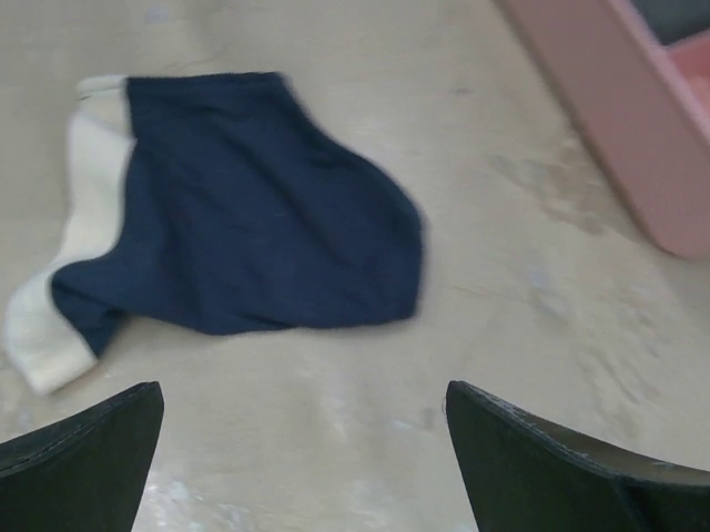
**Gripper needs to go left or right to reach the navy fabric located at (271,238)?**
Left

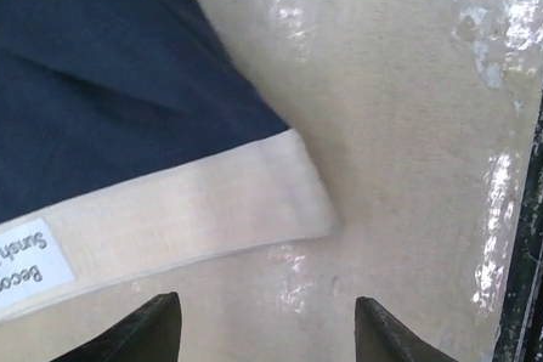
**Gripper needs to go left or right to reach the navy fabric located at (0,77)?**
Left

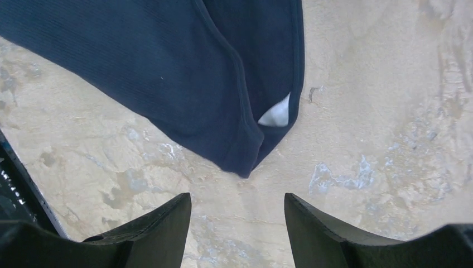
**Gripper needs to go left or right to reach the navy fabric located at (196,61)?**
Left

